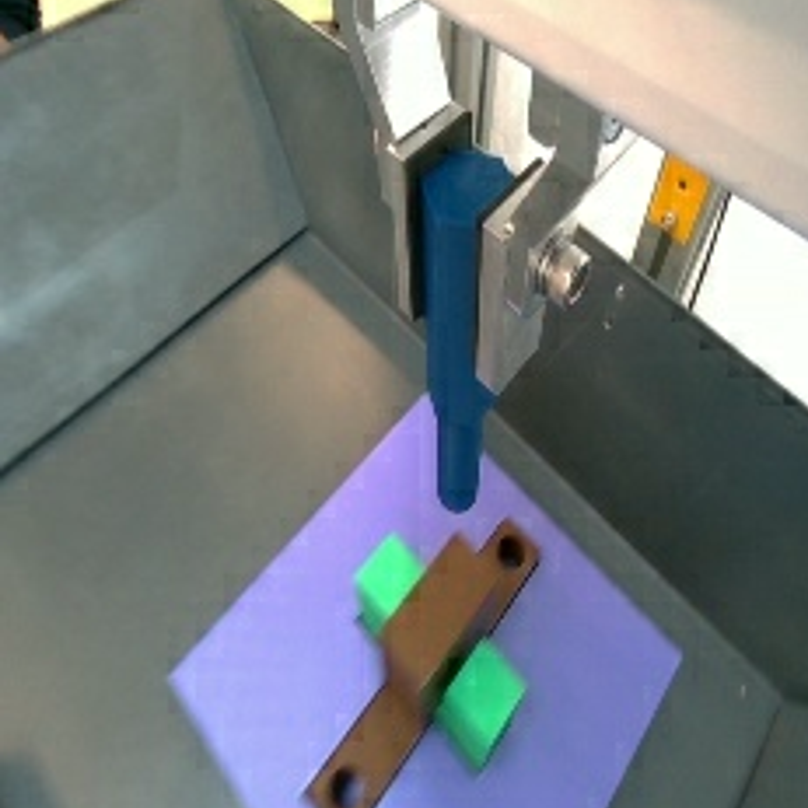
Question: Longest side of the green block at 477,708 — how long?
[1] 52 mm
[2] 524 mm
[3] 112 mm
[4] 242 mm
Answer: 1

